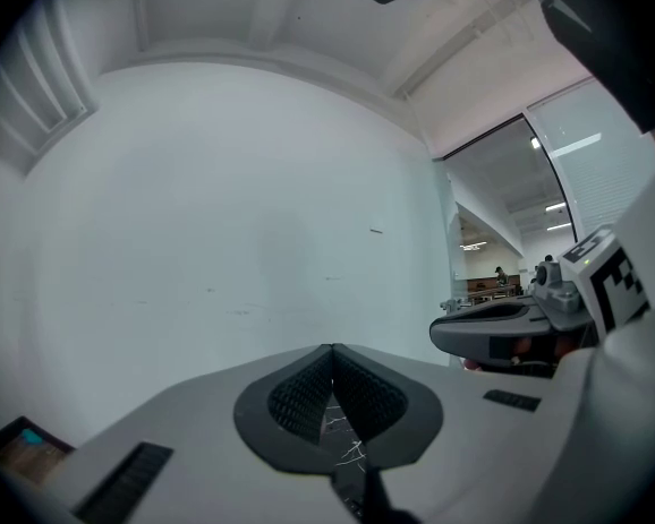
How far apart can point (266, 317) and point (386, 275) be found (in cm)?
65.2

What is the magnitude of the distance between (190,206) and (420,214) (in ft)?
4.41

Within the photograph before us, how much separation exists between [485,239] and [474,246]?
840 mm

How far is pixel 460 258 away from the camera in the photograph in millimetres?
1296

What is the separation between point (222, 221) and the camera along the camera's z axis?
61.4cm

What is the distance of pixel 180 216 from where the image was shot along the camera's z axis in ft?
1.79

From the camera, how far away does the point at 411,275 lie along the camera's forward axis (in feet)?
3.31

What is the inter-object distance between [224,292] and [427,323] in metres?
1.22

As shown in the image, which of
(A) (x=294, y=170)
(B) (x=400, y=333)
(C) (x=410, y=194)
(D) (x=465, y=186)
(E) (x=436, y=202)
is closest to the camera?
(A) (x=294, y=170)

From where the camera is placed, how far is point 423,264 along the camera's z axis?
3.514 feet

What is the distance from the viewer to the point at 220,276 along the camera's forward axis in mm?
595

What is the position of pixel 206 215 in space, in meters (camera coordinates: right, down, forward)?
(-0.478, -0.185, 0.589)

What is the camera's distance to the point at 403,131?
1.20 metres

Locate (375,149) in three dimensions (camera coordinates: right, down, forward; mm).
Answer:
(319, -754, 1004)

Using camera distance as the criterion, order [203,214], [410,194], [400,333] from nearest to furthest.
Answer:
1. [203,214]
2. [400,333]
3. [410,194]

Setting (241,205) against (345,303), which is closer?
(241,205)

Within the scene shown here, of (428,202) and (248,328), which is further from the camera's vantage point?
(428,202)

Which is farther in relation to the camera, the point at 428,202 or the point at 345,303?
the point at 428,202

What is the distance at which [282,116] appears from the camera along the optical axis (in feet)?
2.48

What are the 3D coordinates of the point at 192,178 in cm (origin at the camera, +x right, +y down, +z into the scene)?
(-56.5, -35.0, 56.6)

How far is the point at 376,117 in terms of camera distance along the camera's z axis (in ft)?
3.52

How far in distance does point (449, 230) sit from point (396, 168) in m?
0.71

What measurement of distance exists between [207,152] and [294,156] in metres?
0.40
